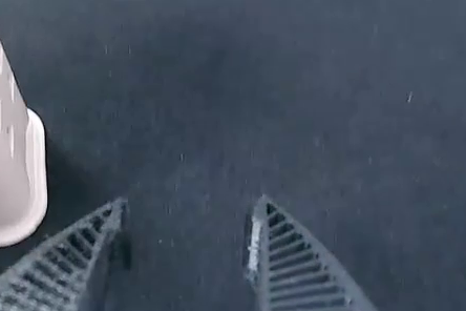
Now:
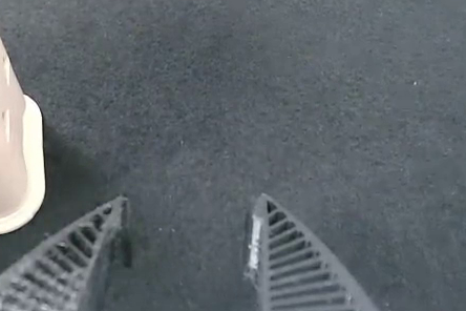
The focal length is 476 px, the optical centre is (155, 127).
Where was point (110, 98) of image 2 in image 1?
[112, 113]
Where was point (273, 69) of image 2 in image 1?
[270, 83]
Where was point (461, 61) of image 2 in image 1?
[454, 75]
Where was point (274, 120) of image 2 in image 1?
[271, 133]
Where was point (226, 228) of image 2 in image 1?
[225, 240]
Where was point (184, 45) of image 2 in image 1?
[183, 60]
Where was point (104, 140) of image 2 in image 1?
[105, 153]
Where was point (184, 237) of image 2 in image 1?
[184, 249]
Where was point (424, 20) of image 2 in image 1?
[417, 35]
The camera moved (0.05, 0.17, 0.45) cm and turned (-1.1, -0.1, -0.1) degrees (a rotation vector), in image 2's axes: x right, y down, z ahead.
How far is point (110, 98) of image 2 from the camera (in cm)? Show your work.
In image 1: (112, 113)
Lens distortion: small
With the camera's turn undone = (112, 113) rotated by (1.1, 0.1, 0.1) degrees = (113, 104)
Parallax in y = 104 − 98 = 6 px, too small to triangulate
Depth ≈ 21.7 cm
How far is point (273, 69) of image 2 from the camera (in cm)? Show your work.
In image 1: (270, 83)
Lens distortion: small
With the camera's turn undone = (270, 83) rotated by (1.1, 0.1, 0.1) degrees = (271, 74)
Parallax in y = 74 − 69 = 5 px, too small to triangulate
Depth ≈ 22.1 cm
